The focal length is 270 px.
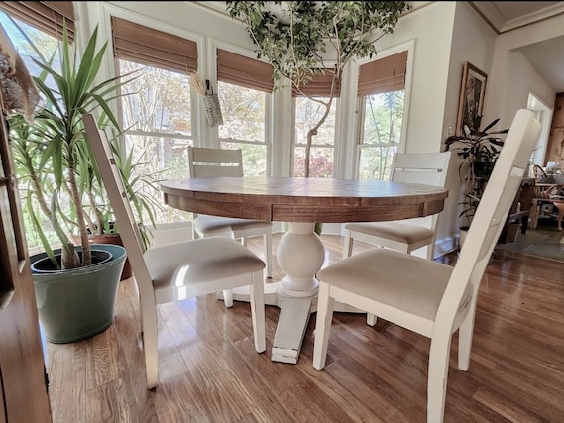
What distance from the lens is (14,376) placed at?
54 centimetres

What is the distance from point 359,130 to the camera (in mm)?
2187

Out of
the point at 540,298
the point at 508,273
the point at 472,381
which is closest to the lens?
the point at 472,381

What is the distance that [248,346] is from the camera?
1.23 meters

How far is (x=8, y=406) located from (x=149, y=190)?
151 cm

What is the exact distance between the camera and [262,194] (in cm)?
83

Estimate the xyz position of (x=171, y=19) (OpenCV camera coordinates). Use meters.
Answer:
(-0.09, -0.15, 0.22)

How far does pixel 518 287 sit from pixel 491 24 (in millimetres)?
2267

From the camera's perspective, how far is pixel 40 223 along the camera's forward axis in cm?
123

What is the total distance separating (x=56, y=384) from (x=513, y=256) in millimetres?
3405

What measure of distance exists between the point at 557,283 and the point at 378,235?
1584 millimetres

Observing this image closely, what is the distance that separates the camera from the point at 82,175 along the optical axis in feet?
4.21

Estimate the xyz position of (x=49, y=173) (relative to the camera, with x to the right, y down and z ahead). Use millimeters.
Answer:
(-1047, -170, 1274)

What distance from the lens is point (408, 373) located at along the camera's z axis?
1071 mm

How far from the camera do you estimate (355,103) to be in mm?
1827

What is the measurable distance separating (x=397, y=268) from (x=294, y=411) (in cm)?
60

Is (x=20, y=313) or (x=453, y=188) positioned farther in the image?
(x=453, y=188)

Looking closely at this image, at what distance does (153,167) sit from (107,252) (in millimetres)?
511

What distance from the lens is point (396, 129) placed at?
1.98 meters

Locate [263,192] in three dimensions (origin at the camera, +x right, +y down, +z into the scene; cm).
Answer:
(-6, -6, 89)

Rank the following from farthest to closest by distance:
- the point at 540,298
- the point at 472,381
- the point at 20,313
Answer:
the point at 540,298, the point at 472,381, the point at 20,313

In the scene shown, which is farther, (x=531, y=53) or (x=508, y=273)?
(x=508, y=273)

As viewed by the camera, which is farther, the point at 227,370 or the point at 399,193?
the point at 227,370
